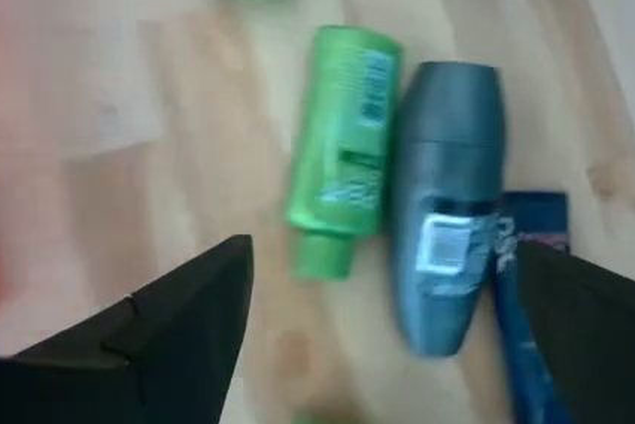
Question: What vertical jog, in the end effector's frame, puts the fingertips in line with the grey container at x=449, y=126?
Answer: 0.7 cm up

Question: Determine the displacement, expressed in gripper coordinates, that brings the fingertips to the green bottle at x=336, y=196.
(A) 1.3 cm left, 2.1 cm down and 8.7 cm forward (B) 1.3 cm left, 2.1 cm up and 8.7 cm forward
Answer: A

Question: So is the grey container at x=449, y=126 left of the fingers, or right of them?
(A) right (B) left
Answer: A

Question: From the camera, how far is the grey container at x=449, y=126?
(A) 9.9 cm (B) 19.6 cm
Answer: B

